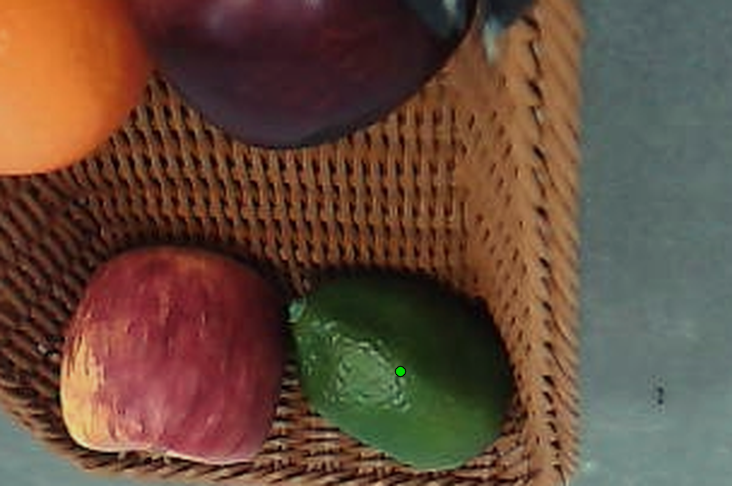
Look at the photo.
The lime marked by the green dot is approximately 5.9 centimetres in width.
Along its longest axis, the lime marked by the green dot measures 8.2 centimetres.
